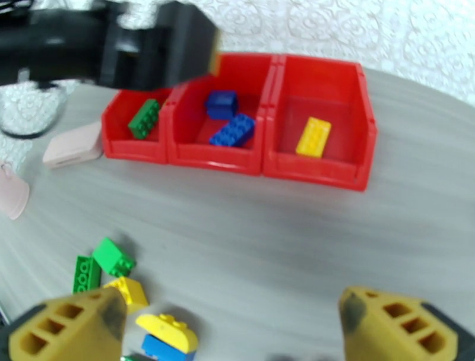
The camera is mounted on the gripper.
To approach the green lego at [145, 119] from its side facing away from the gripper, should you come in from the left or right, in the camera's view?
(A) right (B) left
B

If the photo were rotated 90 degrees clockwise, would the blue lego at [221, 103] appear below or above the green lego at [145, 119]?
(A) below (B) above
A

If paint floods the photo upward from the bottom, does the yellow lego at [162, 326] stay clear of it longer than the green lego at [145, 119]?
(A) yes (B) no
B

If this photo were flipped upside down, would the blue lego at [221, 103] appear above the yellow lego at [162, 326]?
(A) yes (B) no
B

Suppose the yellow lego at [162, 326] and the blue lego at [221, 103] were shifted, keeping their distances from the camera, so it looked straight through both. Which would be at the back, the yellow lego at [162, 326] or the blue lego at [221, 103]?
(A) the yellow lego (B) the blue lego
B

